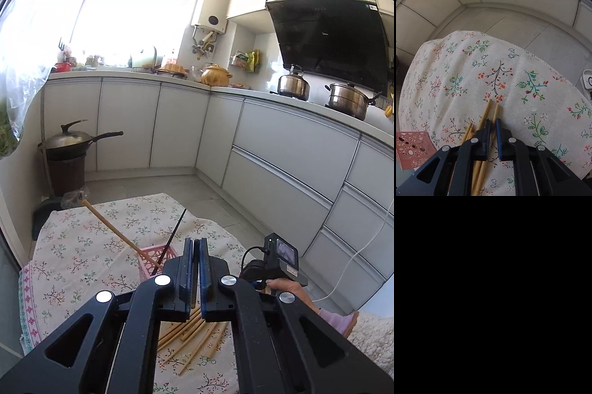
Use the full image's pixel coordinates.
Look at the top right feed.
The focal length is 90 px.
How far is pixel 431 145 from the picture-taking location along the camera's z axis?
0.158 metres

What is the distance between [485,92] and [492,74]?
0.028 metres

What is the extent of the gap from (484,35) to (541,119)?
0.178 meters

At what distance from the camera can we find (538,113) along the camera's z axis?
10.5 centimetres

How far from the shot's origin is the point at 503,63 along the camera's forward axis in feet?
0.428

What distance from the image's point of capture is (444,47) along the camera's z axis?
199 mm

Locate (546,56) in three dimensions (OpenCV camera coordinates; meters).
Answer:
(0.248, -0.194, 0.354)

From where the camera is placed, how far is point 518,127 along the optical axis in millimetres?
112

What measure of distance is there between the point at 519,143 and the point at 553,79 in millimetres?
92

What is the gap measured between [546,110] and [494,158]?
100 mm

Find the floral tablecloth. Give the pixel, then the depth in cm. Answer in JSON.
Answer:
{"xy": [510, 75], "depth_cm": 12.4}

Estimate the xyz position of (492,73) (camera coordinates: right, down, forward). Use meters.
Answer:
(-0.002, -0.037, 0.134)

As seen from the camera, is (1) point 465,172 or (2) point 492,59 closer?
(1) point 465,172

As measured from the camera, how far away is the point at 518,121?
0.371 ft

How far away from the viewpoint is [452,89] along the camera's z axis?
0.158 metres

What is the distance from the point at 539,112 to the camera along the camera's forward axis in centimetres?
10.5

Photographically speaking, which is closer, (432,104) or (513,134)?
(513,134)
